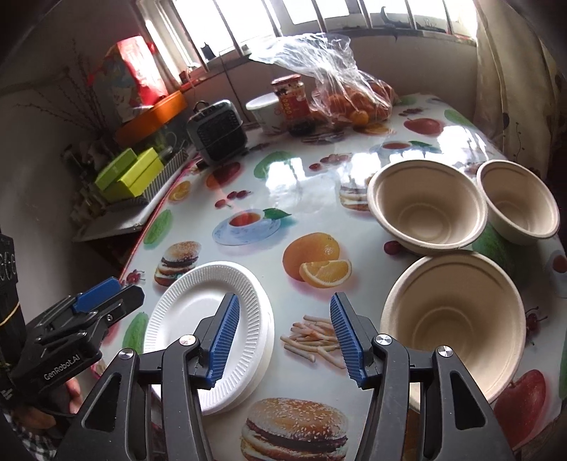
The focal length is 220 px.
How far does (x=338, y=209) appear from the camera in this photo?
27.2 centimetres

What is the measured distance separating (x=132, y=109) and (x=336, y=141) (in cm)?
67.3

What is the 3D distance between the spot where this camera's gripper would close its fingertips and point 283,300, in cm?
9.4

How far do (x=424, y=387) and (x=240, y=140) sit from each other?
1.703 ft

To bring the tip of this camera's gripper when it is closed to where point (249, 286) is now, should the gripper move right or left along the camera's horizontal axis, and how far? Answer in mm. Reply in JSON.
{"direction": "left", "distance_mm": 34}

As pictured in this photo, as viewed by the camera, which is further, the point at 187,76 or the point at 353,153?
the point at 187,76

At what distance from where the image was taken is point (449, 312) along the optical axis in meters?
0.15

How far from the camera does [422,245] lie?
0.490 ft

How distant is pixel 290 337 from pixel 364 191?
0.21m

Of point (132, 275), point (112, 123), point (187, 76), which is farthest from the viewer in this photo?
point (112, 123)

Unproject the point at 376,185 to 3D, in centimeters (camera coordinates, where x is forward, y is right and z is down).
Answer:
(21.2, 10.0, -5.9)

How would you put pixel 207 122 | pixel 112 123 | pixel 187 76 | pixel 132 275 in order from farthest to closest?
pixel 112 123, pixel 187 76, pixel 207 122, pixel 132 275

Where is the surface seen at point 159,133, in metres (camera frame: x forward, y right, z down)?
(0.583, -0.415, -0.360)

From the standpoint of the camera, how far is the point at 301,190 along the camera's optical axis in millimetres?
318

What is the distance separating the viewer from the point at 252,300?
20.2 centimetres

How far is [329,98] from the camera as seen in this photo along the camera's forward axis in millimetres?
393

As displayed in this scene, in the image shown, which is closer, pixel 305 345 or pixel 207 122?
pixel 305 345

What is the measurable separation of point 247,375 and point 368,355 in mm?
124

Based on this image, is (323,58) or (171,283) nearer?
(171,283)

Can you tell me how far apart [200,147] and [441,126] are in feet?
1.70

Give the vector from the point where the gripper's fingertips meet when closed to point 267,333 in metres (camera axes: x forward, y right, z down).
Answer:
(0.054, -0.016, 0.046)

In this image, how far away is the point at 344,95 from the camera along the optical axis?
14.45 inches

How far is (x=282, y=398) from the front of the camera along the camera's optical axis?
15.7 cm

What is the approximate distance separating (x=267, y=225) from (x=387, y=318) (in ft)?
0.66

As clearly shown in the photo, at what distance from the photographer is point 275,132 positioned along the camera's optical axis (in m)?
0.49

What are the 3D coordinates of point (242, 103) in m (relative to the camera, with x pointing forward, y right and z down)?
(0.643, -0.140, -0.480)

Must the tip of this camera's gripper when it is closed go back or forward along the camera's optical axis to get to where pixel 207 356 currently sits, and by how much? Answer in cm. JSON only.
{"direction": "back", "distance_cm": 5.9}
